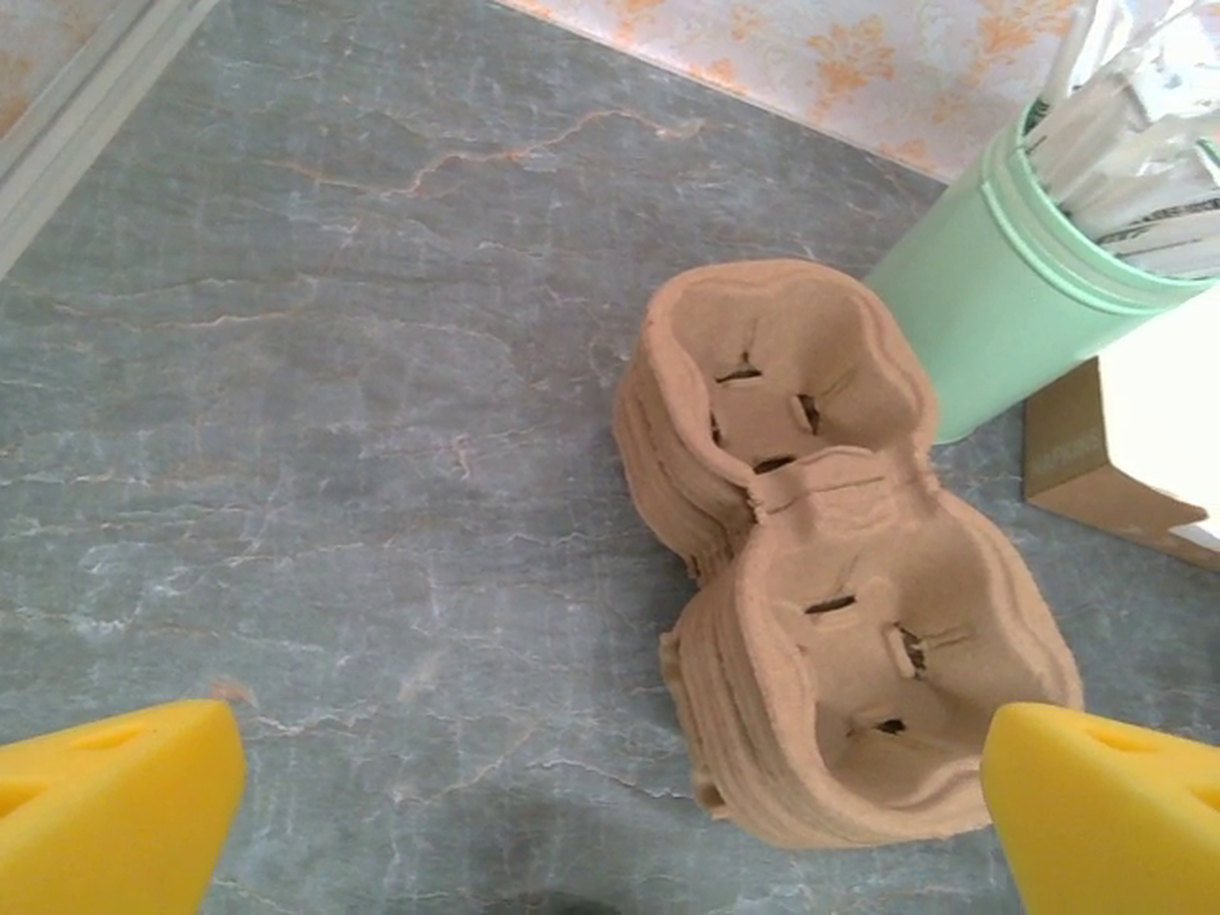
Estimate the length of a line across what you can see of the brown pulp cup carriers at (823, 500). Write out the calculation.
Physical size ≈ 21.3 cm
Opposite edges: (759, 261), (915, 839)
Size in pixels = √((915 - 759)² + (839 - 261)²) = 599 px
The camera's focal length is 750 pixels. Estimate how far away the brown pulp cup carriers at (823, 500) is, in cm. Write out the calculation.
Distance from the camera = focal length × physical size / size in pixels = 750 × 21.3 / 599 = 26.7 cm
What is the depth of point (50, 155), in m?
0.38
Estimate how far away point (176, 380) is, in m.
0.34
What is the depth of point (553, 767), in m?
0.32
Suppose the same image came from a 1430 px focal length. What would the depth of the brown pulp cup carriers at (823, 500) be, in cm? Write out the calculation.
Distance from the camera = focal length × physical size / size in pixels = 1430 × 21.3 / 599 = 50.8 cm
